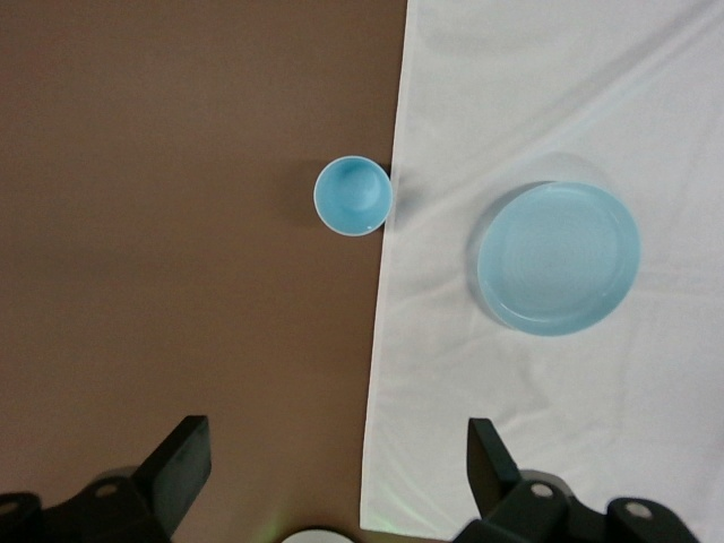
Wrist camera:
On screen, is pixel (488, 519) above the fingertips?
no
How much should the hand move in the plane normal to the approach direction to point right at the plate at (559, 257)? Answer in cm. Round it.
24 cm to the right / 5 cm up
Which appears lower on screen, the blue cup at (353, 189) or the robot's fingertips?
the robot's fingertips
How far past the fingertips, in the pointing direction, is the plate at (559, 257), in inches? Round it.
~14 in
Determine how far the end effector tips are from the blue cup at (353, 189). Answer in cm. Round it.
~34 cm
